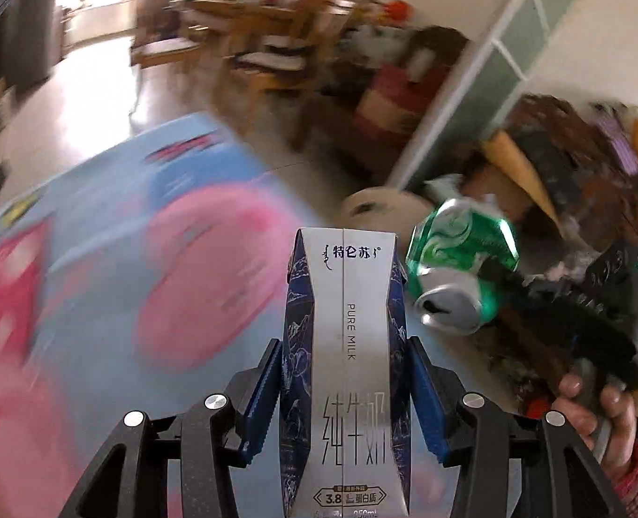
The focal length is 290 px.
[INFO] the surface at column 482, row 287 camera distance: 7.9in
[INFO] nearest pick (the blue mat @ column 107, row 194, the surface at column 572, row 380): The surface at column 572, row 380
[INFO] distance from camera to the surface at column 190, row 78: 65.3in
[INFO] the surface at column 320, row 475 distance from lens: 3.2in
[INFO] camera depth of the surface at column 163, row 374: 6.4in
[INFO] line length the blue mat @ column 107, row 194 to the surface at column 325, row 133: 52.3in
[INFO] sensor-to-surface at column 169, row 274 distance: 8.2in
